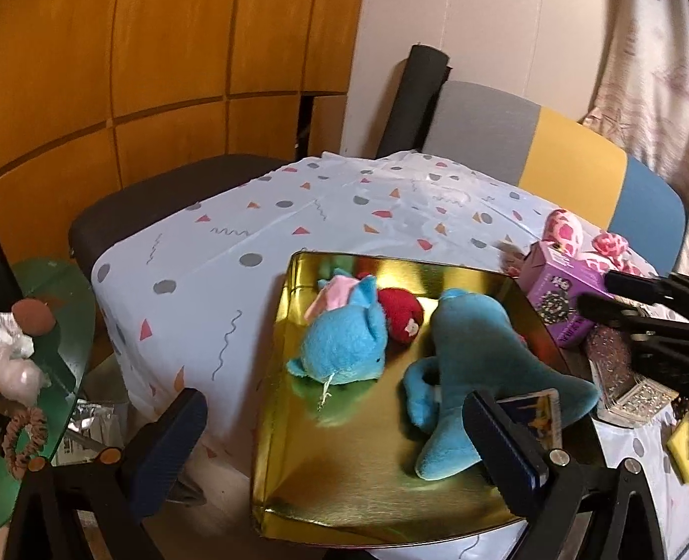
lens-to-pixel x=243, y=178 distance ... 25.2 inches
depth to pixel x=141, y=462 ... 2.2 inches
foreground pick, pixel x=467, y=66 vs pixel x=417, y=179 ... pixel x=417, y=179
